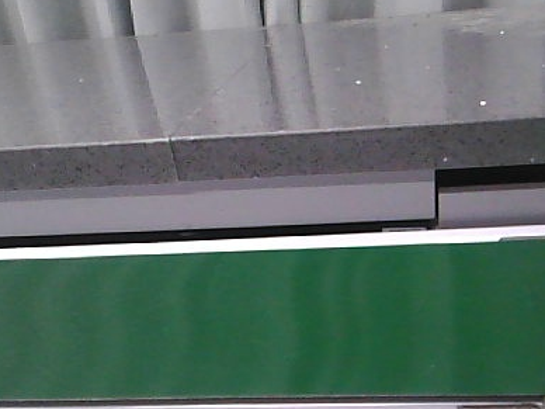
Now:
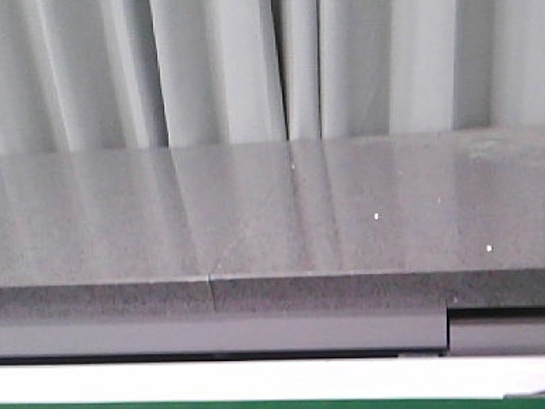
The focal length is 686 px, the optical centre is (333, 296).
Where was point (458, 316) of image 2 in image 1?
[448, 184]
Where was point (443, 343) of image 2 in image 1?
[431, 214]
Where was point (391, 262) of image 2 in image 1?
[373, 119]
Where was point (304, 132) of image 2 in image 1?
[281, 19]
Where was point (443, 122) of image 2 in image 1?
[432, 5]
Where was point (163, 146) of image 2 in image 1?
[128, 35]
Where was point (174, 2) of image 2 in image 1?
out of view
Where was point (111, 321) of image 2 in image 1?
[65, 193]
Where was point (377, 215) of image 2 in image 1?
[359, 81]
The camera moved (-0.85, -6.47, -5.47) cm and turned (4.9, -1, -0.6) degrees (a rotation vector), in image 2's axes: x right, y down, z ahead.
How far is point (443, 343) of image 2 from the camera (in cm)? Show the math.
Same point in image 1: (431, 214)
Lens distortion: small
Corrected for the turn = (431, 214) rotated by (-4.9, 1, 0.6) degrees = (443, 274)
Shift in y = 274 - 343 = -69 px
Pixels from centre = 274 - 296 = -22 px
Depth = (focal length × move down - pixels from centre × move ahead) / shift = (686 × (-6.47) - (-22) × (-5.47)) / (-69) = (-4438.42 - 120.34) / (-69) = -4558.76 / (-69) = 66.1 cm
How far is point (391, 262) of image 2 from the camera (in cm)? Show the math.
Same point in image 1: (373, 119)
Lens distortion: small
Corrected for the turn = (373, 119) rotated by (-4.9, 1, 0.6) degrees = (386, 181)
Shift in y = 181 - 262 = -81 px
Pixels from centre = 181 - 296 = -115 px
Depth = (focal length × move down - pixels from centre × move ahead) / shift = (686 × (-6.47) - (-115) × (-5.47)) / (-81) = (-4438.42 - 629.05) / (-81) = -5067.47 / (-81) = 62.6 cm
